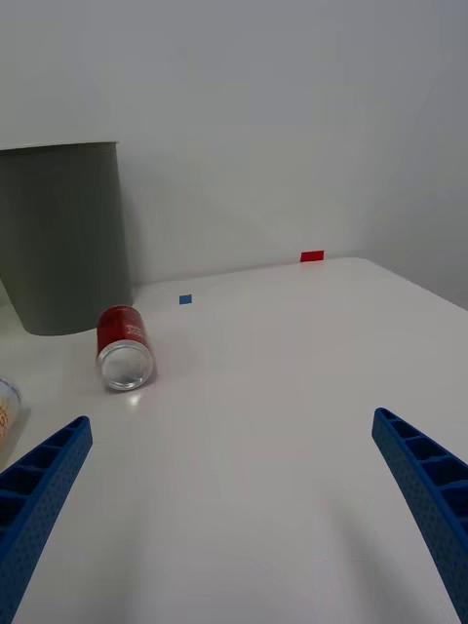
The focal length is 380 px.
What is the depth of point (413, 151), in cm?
65.7
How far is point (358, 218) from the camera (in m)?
0.695
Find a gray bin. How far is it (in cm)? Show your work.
Location: (62, 245)
Edge pixels: (53, 145), (70, 333)
Apparent size = sqrt((70 - 53)^2 + (333 - 145)^2) = 189 px
True size: about 23.3 cm
Depth = focal length * true size / apparent size = 380 * 23.3 / 189 = 46.8 cm
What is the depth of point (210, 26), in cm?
54.0
